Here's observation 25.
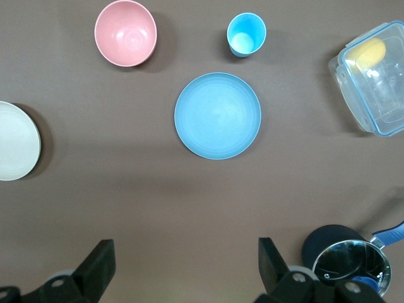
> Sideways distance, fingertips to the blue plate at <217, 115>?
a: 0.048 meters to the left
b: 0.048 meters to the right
b
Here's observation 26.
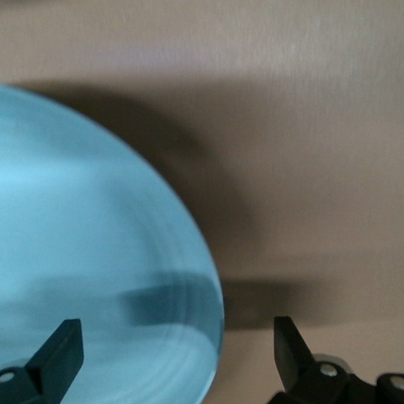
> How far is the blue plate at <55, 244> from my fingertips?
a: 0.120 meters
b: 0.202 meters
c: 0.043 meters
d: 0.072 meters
d
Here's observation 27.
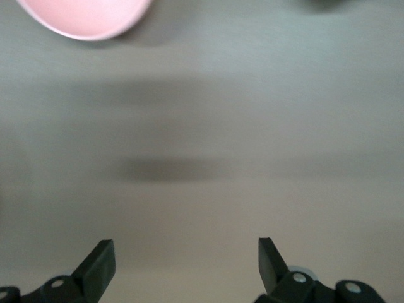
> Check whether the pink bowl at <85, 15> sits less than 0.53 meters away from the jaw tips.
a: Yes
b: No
a
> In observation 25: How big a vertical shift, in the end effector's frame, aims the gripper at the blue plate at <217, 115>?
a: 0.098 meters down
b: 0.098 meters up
b
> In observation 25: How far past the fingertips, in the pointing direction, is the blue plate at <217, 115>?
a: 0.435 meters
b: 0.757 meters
a
